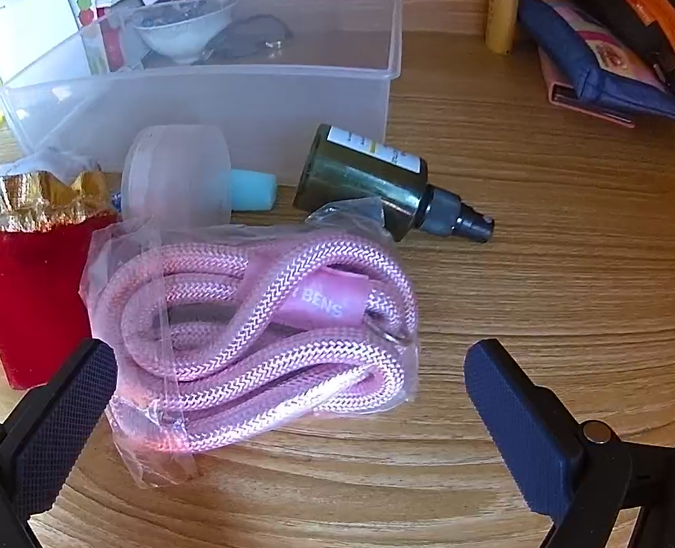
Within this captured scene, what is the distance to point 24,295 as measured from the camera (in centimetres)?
12.1

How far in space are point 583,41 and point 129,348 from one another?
13.41 inches

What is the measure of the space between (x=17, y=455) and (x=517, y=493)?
14.6cm

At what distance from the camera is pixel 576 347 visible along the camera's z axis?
158mm

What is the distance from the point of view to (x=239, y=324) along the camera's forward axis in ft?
0.434

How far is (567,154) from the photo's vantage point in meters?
0.245

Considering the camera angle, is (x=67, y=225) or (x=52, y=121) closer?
(x=67, y=225)

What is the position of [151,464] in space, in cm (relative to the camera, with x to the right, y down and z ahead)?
(-6.0, 6.7, 12.0)

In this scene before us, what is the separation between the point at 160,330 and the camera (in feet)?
0.415

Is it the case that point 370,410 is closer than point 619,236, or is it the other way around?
point 370,410

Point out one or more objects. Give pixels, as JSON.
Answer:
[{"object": "bagged pink rope", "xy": [262, 319]}]

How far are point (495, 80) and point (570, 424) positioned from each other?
0.324 meters

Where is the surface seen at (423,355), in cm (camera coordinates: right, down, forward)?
(3.4, 3.3, 16.1)

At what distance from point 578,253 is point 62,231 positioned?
0.777ft

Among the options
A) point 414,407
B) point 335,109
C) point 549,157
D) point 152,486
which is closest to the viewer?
point 152,486

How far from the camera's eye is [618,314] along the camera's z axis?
0.545 feet

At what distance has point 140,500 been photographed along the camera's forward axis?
12.1 centimetres

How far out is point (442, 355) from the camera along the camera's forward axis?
0.161m
